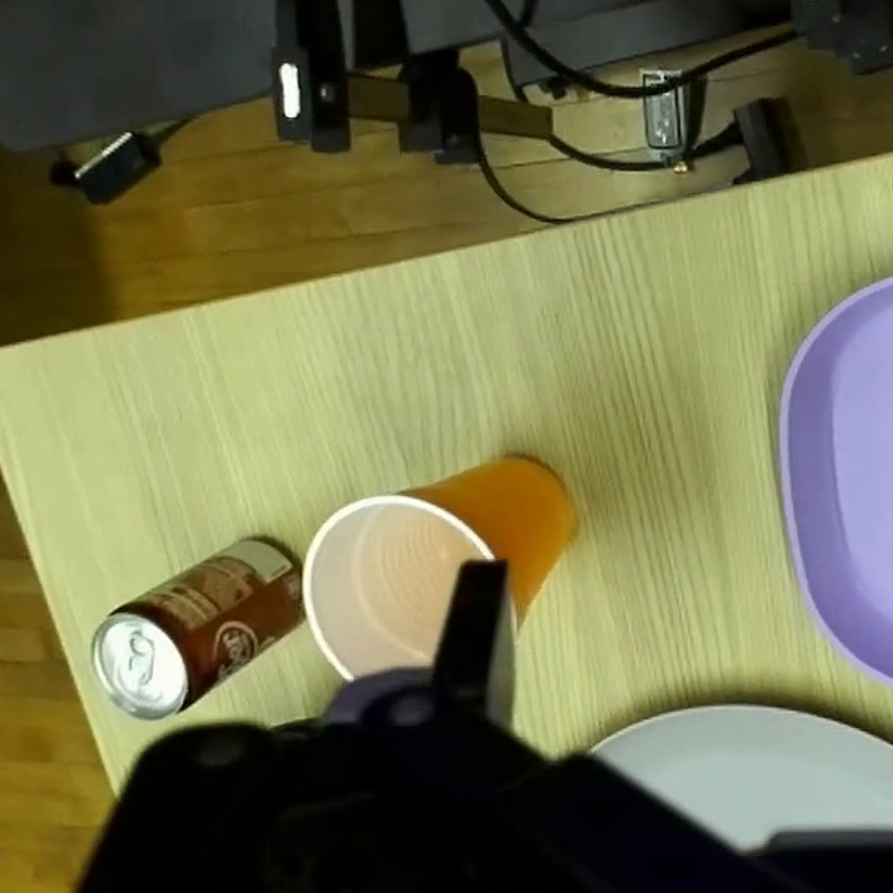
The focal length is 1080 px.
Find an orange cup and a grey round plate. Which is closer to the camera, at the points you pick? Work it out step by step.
Orange cup: pixel (395, 541), depth ≈ 48.0 cm
Grey round plate: pixel (765, 771), depth ≈ 53.0 cm
Compare the depths: 48.0 < 53.0
Closer to the camera: orange cup
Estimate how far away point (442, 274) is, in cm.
51.2
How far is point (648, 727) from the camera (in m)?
0.53
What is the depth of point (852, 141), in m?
1.15
